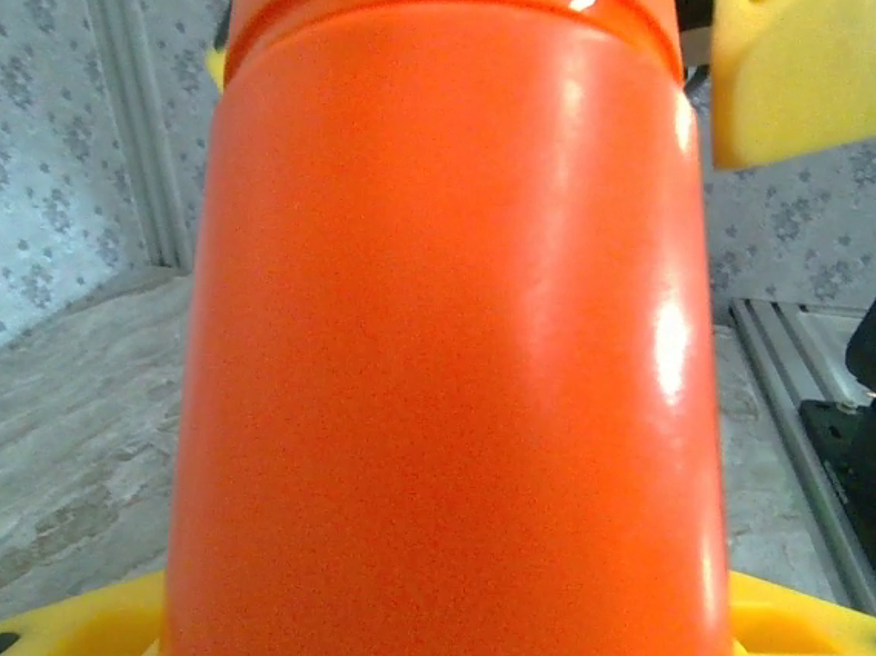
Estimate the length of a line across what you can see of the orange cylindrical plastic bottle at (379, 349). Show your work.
Real size: about 4.8 cm
Opposite edges: (190, 349), (710, 349)
Apparent size = 710 - 190 = 520 px
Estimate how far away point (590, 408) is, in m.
0.048
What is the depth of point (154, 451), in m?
0.462
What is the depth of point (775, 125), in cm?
7.5
